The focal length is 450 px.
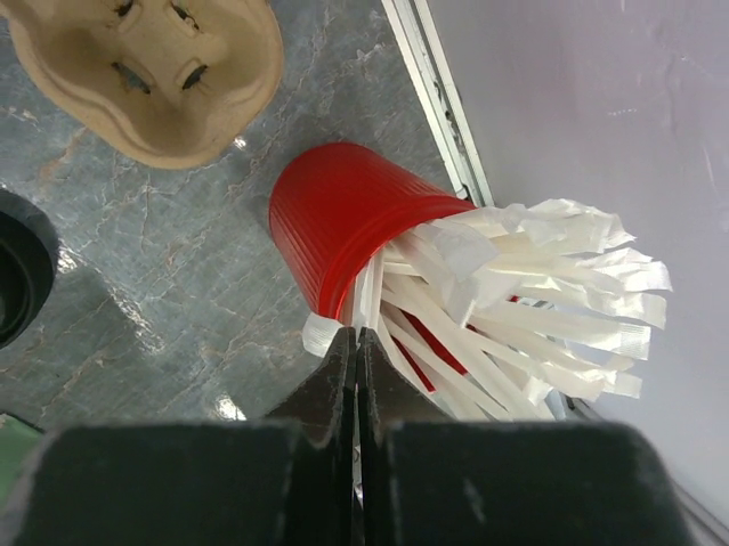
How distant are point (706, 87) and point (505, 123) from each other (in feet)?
0.549

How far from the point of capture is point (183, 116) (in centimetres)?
25.2

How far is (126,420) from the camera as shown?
35.6 centimetres

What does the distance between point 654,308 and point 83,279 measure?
327 millimetres

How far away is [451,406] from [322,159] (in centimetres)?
17.5

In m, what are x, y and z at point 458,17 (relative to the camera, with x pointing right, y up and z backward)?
(0.069, 0.188, -0.326)

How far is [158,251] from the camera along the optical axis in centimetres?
30.7

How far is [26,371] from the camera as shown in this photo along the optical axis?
0.309 m

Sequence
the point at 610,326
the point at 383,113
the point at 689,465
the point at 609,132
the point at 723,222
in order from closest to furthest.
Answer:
the point at 610,326, the point at 723,222, the point at 609,132, the point at 383,113, the point at 689,465

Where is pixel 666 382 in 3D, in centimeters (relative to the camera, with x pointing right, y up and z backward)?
(24.7, -8.9, -36.1)

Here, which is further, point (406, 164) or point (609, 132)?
point (406, 164)

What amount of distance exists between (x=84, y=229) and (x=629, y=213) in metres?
0.351

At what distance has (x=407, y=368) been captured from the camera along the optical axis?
9.00 inches

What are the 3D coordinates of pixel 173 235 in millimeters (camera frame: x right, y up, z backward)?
(-132, 26, -307)

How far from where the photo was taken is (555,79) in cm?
27.7

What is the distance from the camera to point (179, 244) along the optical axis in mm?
311

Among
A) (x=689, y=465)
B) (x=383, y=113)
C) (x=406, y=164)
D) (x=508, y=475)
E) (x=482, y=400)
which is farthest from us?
(x=689, y=465)

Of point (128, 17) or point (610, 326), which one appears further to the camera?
point (128, 17)

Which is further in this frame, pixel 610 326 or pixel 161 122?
pixel 161 122

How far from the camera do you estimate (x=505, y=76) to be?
0.320 meters

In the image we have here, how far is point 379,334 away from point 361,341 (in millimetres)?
107

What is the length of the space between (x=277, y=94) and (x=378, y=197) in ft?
0.408

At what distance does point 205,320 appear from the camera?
345 mm
